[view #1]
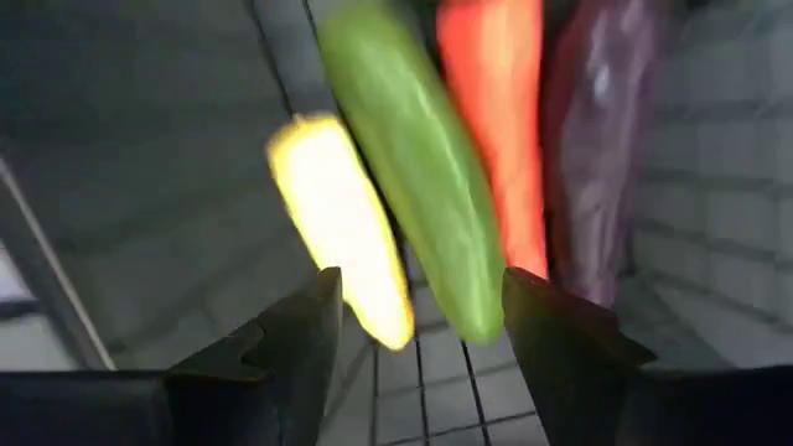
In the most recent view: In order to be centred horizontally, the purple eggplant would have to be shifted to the left.
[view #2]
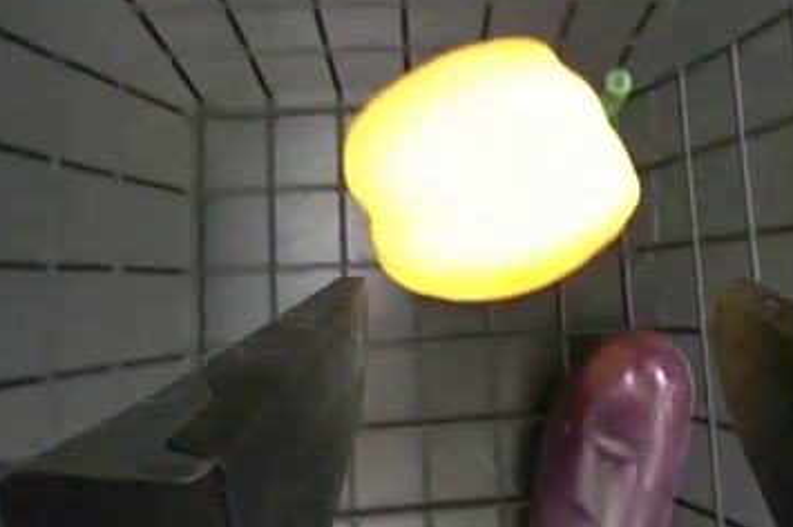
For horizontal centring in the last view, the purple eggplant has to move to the left.
